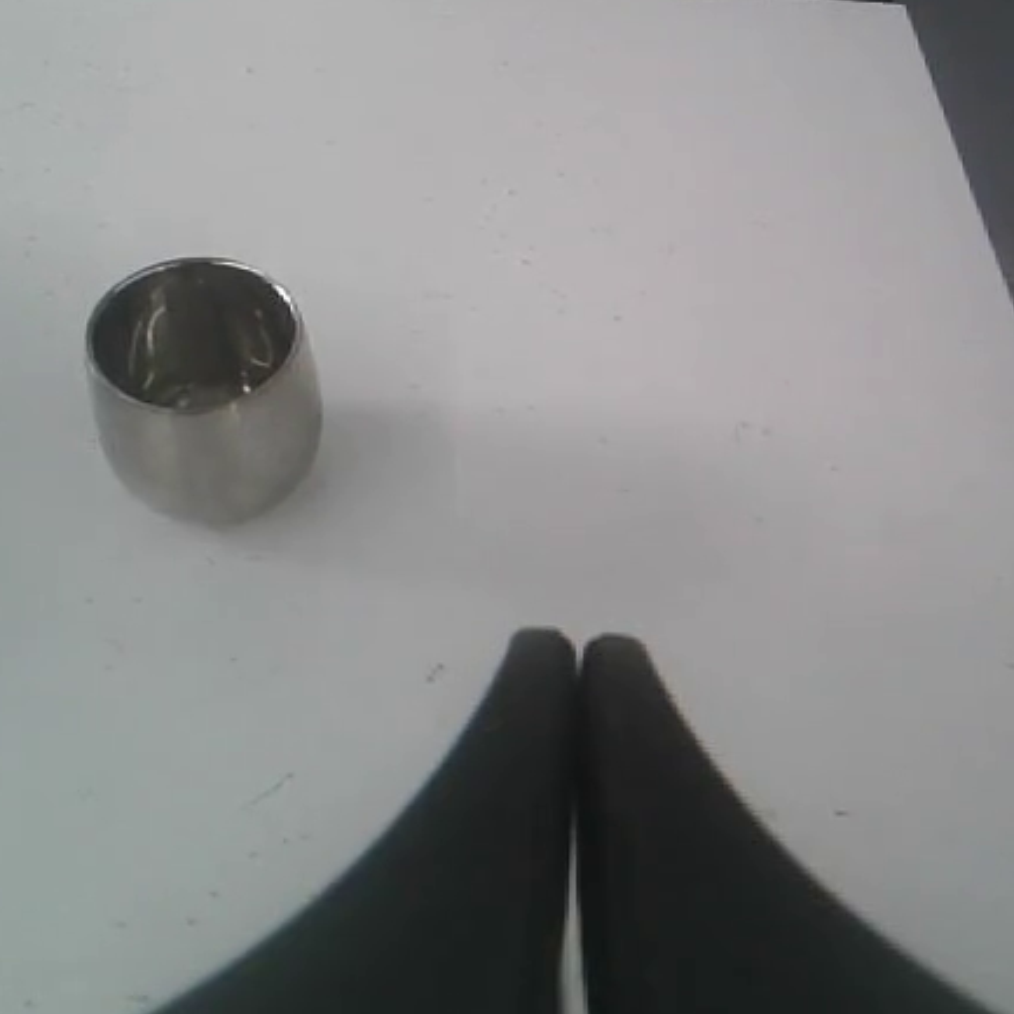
Query: Would you mind estimating how wide the small steel cup at pixel 200,354 is? Measure in centimeters. No need to be exact.
Result: Around 7 cm
